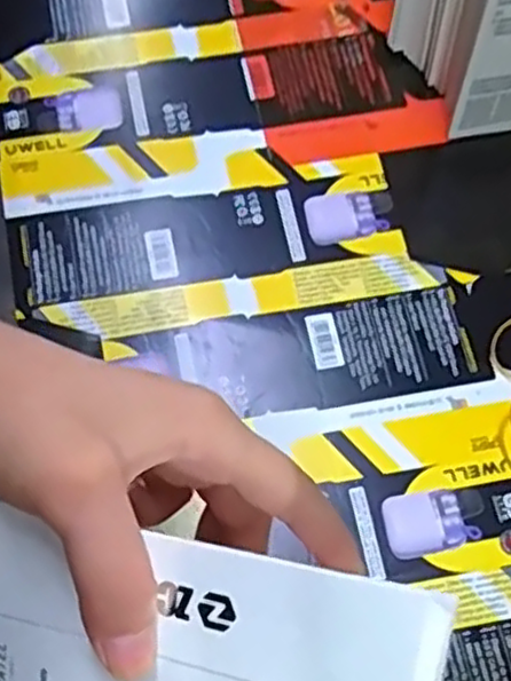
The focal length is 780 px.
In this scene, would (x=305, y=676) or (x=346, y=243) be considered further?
(x=346, y=243)

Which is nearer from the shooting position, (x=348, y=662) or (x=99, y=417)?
(x=348, y=662)

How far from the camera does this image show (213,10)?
52.6 centimetres

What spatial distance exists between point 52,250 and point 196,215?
0.260 feet

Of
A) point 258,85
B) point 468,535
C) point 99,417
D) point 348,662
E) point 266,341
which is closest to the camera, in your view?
point 348,662

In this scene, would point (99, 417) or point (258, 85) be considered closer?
point (99, 417)

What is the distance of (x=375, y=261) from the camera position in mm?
432

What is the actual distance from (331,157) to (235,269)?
0.091 metres

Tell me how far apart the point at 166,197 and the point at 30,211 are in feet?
0.242

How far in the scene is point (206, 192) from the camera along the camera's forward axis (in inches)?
17.90

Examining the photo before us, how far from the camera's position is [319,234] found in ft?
1.447

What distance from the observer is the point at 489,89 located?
453mm

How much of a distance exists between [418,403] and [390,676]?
0.239 meters

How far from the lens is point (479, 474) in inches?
14.52

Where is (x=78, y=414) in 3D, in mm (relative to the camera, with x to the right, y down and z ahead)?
(-42, 18, 185)

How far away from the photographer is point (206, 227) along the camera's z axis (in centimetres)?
44.4

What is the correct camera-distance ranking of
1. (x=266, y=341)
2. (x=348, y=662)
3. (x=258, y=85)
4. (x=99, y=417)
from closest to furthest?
(x=348, y=662) < (x=99, y=417) < (x=266, y=341) < (x=258, y=85)

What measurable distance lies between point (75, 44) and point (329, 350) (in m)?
0.248

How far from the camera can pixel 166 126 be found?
1.570ft

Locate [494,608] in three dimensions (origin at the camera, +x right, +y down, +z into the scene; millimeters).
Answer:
(108, 120, 333)

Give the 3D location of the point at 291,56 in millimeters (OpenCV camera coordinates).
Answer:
(20, -158, 508)

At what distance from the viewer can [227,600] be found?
0.173 meters

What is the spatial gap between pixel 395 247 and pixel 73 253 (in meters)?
0.170
